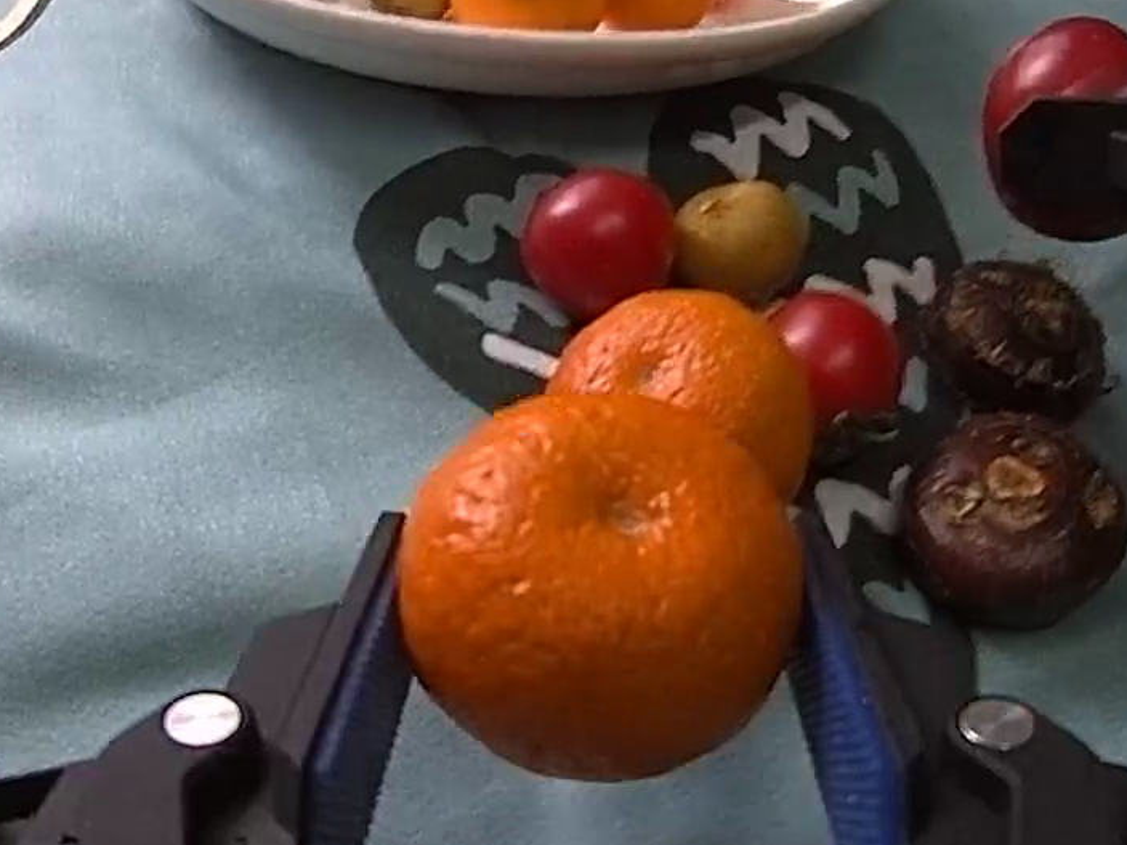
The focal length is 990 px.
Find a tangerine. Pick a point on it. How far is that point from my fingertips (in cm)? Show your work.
Where the fingertips would meet: pixel (594, 539), depth ≈ 13.1 cm
Tangerine: pixel (600, 571), depth ≈ 9.3 cm
Ahead = object depth − fingertip depth = 9.3 − 13.1 = -3.8 cm
Right of the fingertips ≈ 0.1 cm
Down from the fingertips ≈ -0.7 cm
Distance = √(ahead² + right² + down²) = √((-3.8)² + 0.1² + (-0.7)²) = 3.9 cm
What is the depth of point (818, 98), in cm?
25.9
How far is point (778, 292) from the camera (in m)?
0.211
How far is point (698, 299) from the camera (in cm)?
16.1
